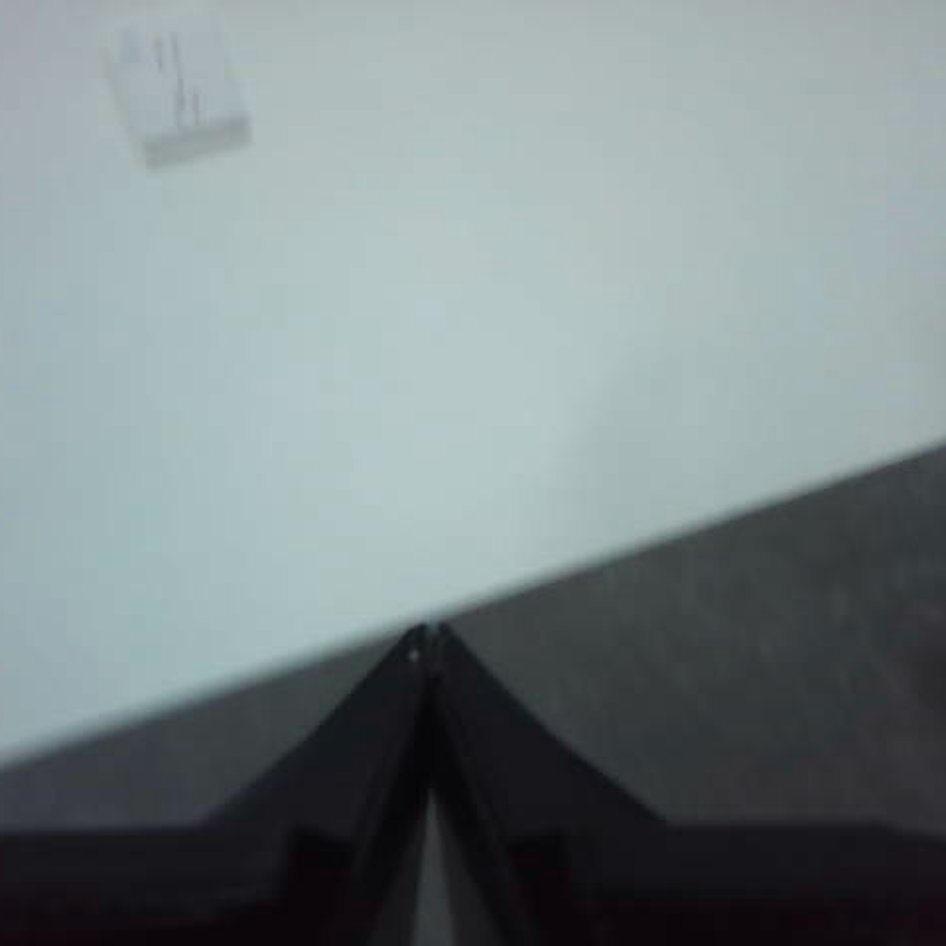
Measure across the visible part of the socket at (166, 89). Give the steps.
True size: about 9.2 cm
Edges: (118, 104), (233, 69)
Size in the image = sqrt((233 - 118)^2 + (104 - 69)^2) = 120 px
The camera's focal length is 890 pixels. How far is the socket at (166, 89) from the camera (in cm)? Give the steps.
Distance = focal length * true size / size in the image = 890 * 9.2 / 120 = 68.2 cm
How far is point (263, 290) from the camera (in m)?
0.759
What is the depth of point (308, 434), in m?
0.797
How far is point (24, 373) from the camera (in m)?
0.731
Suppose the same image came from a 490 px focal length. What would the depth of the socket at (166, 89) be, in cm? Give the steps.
Distance = focal length * true size / size in the image = 490 * 9.2 / 120 = 37.6 cm
